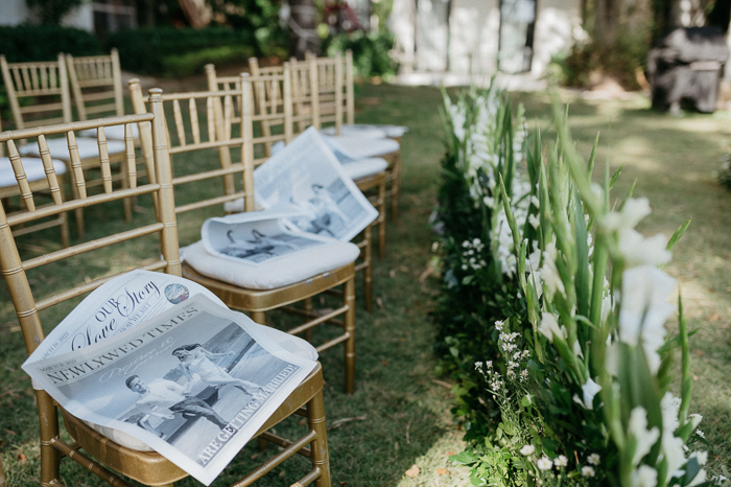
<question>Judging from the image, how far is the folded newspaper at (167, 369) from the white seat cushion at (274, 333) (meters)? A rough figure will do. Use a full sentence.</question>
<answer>Measured point to point, the folded newspaper at (167, 369) and the white seat cushion at (274, 333) are 0.18 m apart.</answer>
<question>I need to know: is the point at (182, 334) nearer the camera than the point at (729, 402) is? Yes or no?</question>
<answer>Yes</answer>
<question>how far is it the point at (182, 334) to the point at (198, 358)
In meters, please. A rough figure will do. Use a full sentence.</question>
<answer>The point at (182, 334) and the point at (198, 358) sit about 0.05 m from each other.</answer>
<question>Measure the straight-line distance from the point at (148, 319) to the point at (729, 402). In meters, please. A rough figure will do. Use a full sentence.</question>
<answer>The straight-line distance between the point at (148, 319) and the point at (729, 402) is 1.19 m.</answer>
